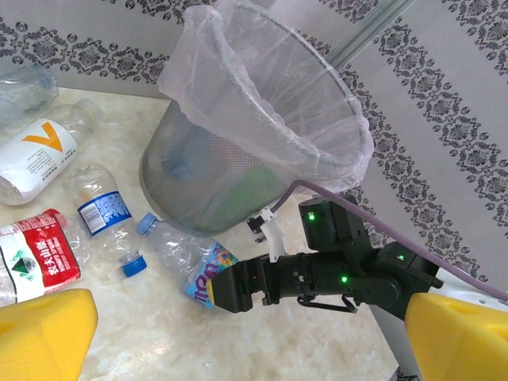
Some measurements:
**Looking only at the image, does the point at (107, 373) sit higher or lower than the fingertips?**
In the image, the point at (107, 373) appears lower than the fingertips.

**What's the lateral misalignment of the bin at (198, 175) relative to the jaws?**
Maybe 6.9cm left.

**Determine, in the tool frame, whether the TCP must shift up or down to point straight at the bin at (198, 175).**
Shift down.

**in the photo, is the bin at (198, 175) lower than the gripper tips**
No.

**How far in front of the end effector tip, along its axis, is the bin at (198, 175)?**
The bin at (198, 175): 31.4cm.

